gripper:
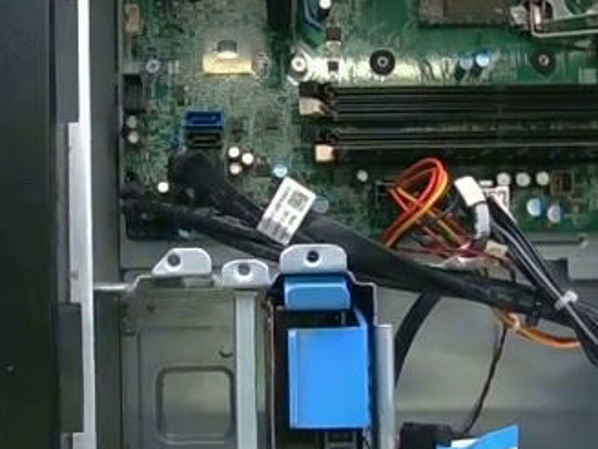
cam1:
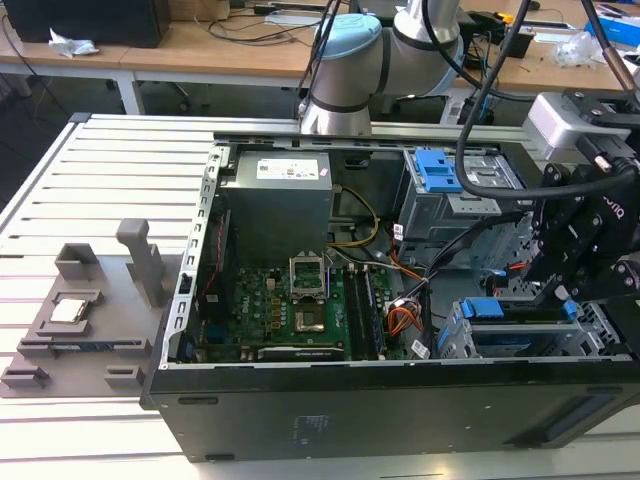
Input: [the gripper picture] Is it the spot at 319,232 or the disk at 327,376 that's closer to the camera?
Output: the disk at 327,376
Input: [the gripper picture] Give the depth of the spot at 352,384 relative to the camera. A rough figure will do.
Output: 19 cm
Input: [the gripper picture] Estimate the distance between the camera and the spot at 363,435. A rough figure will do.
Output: 19 cm
